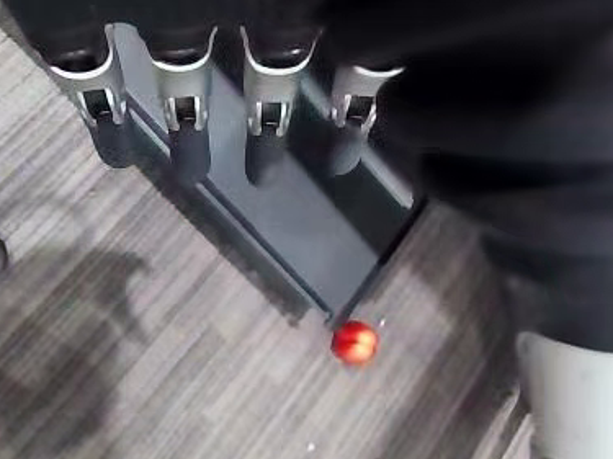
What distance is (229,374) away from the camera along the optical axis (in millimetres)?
625

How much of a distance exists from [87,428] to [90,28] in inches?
21.89

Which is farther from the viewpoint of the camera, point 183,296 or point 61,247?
point 183,296

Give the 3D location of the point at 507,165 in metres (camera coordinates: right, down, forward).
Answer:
(0.028, -0.009, 0.077)

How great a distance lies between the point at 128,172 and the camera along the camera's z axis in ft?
1.930

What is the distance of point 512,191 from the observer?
3.10 inches

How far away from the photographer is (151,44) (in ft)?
0.412

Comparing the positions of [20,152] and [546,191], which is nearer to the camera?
[546,191]

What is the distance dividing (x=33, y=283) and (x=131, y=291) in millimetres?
109

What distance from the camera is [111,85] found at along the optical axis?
13.2cm

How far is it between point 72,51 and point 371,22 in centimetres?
6.7

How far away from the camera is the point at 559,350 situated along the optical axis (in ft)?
0.324

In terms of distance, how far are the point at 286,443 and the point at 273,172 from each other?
0.572 metres

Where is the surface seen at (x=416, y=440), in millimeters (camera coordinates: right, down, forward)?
(171, 329, 770)

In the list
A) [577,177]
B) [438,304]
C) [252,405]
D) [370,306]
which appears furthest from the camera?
[438,304]

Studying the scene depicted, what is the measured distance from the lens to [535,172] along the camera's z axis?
0.246 feet

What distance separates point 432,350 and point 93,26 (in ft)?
2.567

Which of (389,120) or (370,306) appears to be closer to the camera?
(389,120)

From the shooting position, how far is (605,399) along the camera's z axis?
0.336 ft

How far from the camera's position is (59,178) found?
1.800 ft

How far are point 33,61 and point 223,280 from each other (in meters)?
0.329

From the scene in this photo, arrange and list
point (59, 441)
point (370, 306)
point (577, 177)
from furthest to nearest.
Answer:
point (370, 306), point (59, 441), point (577, 177)

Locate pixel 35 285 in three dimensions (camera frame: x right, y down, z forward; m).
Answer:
(-0.301, 0.060, 0.523)
